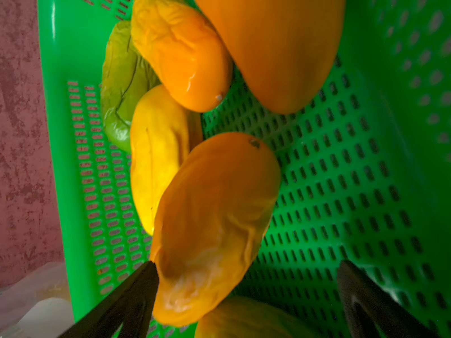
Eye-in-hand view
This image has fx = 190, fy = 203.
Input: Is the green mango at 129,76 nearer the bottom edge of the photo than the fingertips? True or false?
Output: False.
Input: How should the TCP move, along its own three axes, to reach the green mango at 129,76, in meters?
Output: left by 0.106, then up by 0.078, then forward by 0.121
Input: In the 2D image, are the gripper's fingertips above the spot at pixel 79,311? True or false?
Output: True.
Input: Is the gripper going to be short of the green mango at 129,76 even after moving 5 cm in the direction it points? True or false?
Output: True.
